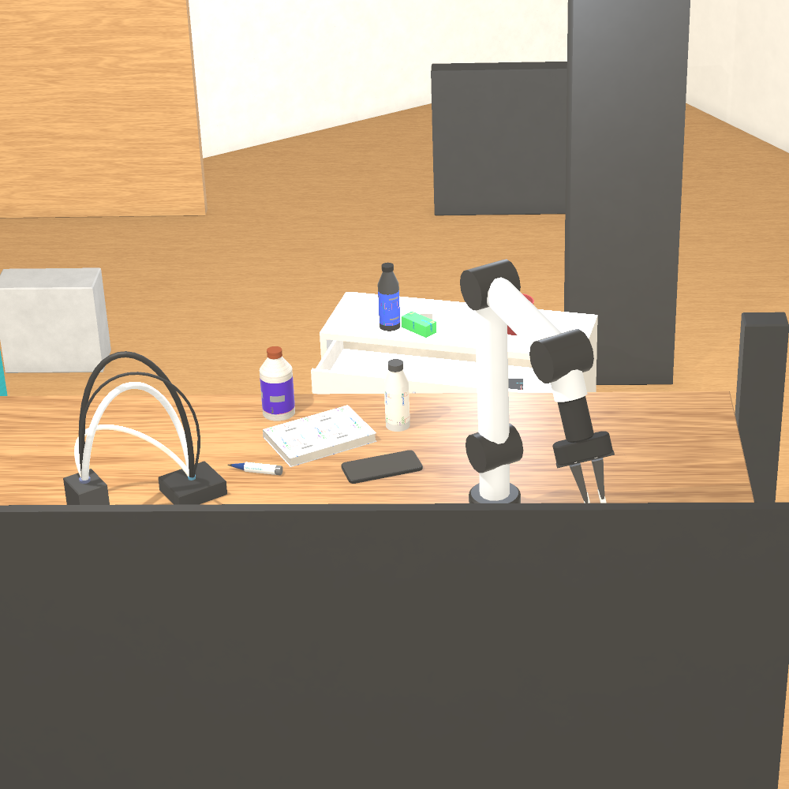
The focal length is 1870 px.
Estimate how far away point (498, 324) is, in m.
3.23
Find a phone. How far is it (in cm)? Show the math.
Pixel: (381, 466)
Edge pixels: (344, 473), (418, 459)
Span in the image = √((418 − 344)² + (473 − 459)²) = 75 px
Real span ≈ 14.5 cm
Depth = focal length × real span / span in the image = 1870 × 14.5 / 75 = 361.5 cm
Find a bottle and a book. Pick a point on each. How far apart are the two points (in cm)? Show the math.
Bottle: at (396, 397), depth ≈ 364.6 cm
Book: at (319, 435), depth ≈ 364.2 cm
Gap in the image plane ≈ 16.8 cm
Depth gap = 364.6 − 364.2 = 0.4 cm
Straight-line distance = √(gap in the image plane² + depth gap²) = √(16.8² + 0.4²) = 16.8 cm
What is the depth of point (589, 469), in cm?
354.2
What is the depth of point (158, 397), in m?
3.42
